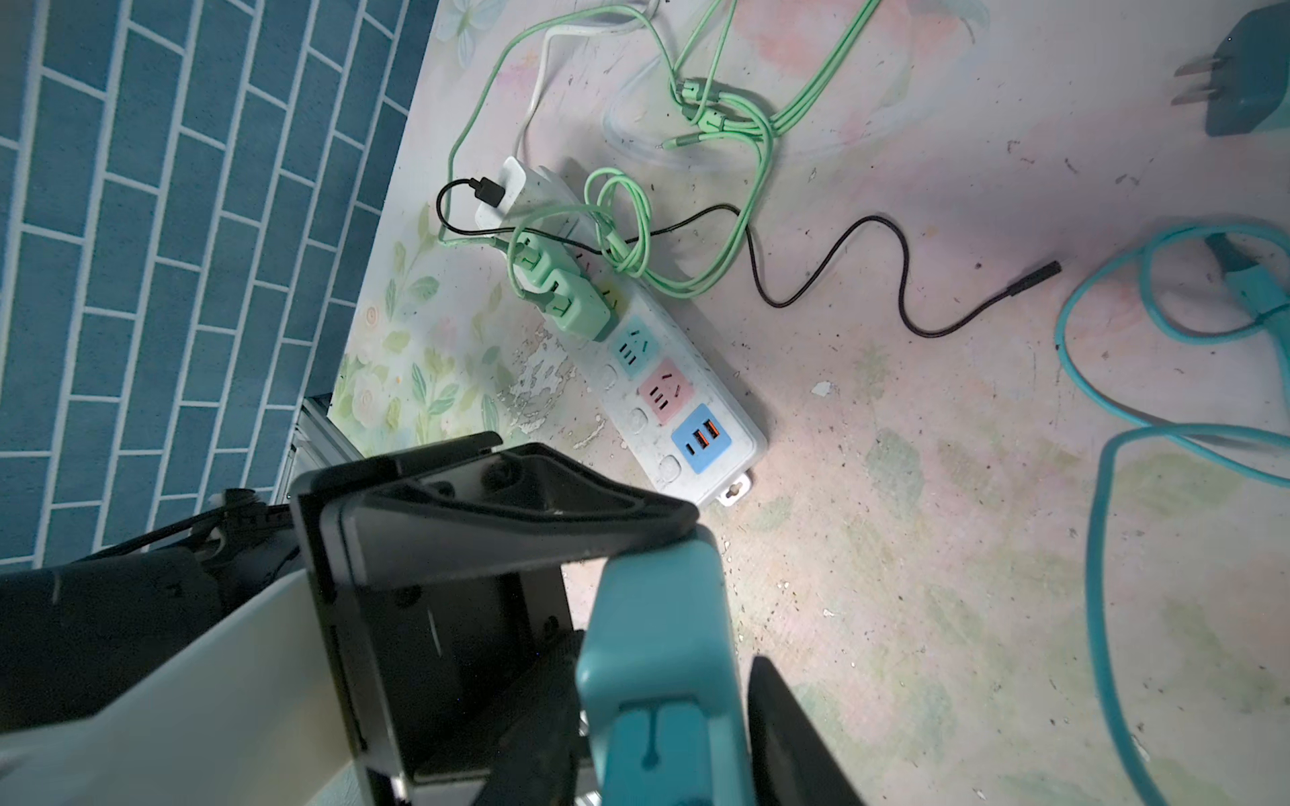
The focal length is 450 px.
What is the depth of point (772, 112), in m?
0.322
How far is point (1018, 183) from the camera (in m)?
0.253
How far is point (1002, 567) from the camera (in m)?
0.253
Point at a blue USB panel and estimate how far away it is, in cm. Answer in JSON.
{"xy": [701, 435], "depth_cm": 31.3}
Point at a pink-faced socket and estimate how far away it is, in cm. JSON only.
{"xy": [664, 395], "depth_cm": 32.5}
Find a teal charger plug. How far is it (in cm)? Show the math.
Location: (656, 613)
Opposite edges: (577, 686), (735, 664)
Span in pixels = √((735 − 577)² + (686 − 664)²) = 160 px
Real span ≈ 2.6 cm
Distance = focal length × real span / span in pixels = 450 × 2.6 / 160 = 7.3 cm
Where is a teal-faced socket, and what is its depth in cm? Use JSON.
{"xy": [632, 344], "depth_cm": 33.9}
